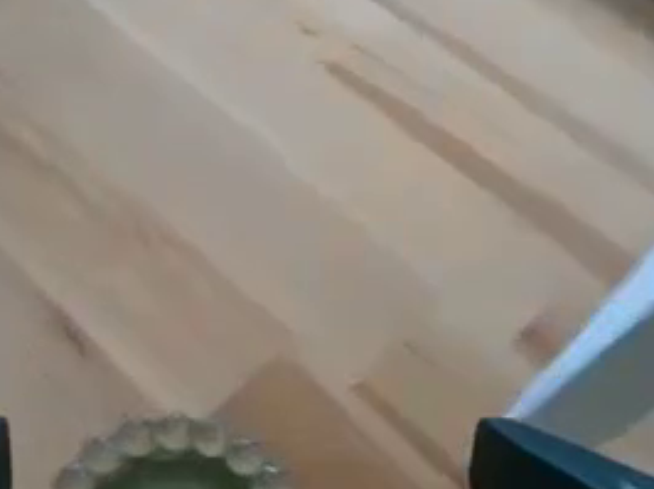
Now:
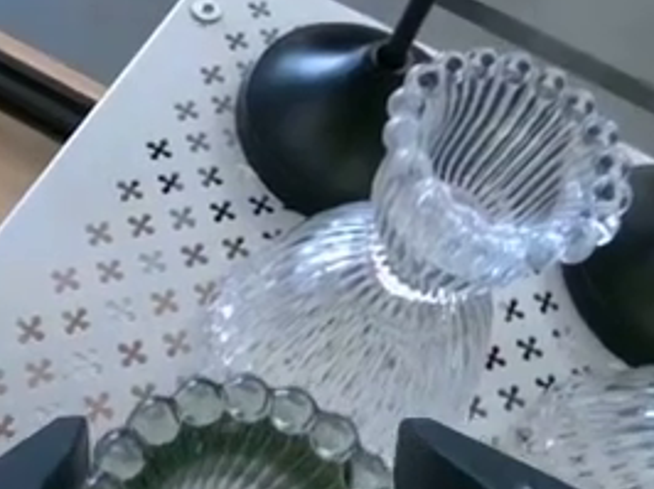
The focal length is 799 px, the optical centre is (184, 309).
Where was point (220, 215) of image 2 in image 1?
out of view
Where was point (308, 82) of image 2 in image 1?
out of view
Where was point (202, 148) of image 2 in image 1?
out of view
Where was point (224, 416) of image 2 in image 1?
moved
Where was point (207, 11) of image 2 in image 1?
out of view
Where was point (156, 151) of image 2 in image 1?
out of view
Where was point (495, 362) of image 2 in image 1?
out of view
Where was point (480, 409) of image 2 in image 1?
out of view
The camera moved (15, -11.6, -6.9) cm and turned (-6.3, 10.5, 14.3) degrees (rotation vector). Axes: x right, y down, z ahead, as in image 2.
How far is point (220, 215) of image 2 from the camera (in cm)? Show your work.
Same point in image 1: out of view, so can't triangulate
Depth by eye ~ 21.1 cm
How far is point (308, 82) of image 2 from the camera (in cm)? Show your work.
Same point in image 1: out of view, so can't triangulate
Depth by eye ~ 21.2 cm
